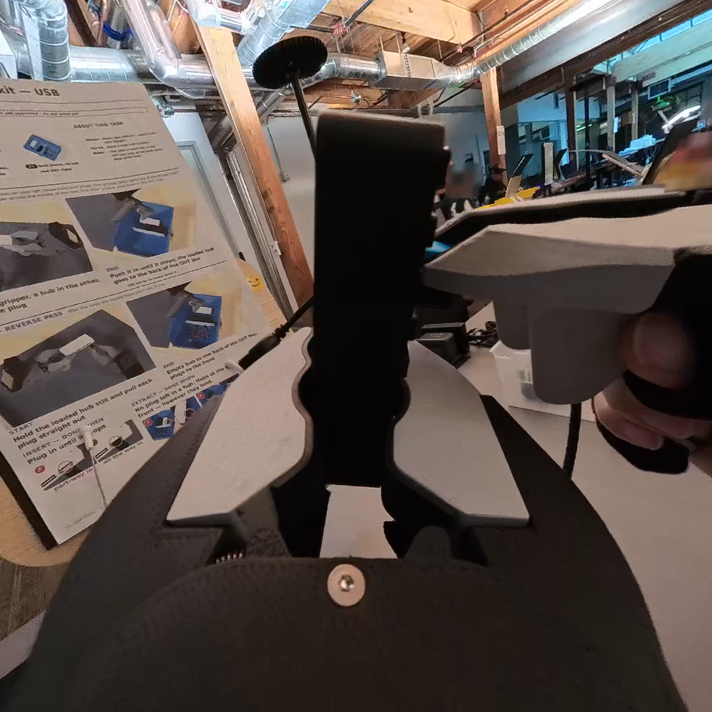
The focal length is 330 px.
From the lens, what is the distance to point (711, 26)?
4.37 meters

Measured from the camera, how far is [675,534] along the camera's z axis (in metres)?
0.29

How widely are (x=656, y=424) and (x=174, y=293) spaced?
430 millimetres

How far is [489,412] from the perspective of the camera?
87mm

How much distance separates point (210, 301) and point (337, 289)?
379 millimetres

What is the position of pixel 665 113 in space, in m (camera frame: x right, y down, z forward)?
(4.653, -3.648, 4.905)

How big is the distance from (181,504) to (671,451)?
0.575ft

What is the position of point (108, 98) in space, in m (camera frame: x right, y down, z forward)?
(-0.287, -0.299, 0.381)

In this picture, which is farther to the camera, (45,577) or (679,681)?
(45,577)

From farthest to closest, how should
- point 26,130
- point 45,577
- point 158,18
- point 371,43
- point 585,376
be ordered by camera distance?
point 371,43 > point 158,18 > point 45,577 > point 26,130 > point 585,376

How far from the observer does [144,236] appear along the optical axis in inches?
14.88

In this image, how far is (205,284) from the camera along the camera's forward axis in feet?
1.33

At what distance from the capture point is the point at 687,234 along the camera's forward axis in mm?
75

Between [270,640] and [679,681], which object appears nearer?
[270,640]

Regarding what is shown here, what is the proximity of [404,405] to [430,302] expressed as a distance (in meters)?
0.04

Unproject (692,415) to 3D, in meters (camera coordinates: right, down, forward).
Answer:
(0.094, 0.016, 0.091)

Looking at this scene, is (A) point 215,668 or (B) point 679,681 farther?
(B) point 679,681

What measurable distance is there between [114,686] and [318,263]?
7.2 centimetres

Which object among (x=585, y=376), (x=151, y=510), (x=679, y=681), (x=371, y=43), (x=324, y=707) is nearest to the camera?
(x=324, y=707)

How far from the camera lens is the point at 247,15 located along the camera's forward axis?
7.667ft

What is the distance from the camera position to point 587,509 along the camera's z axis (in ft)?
0.21

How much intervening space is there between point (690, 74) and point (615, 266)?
25.364 ft

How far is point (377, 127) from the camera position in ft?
0.20
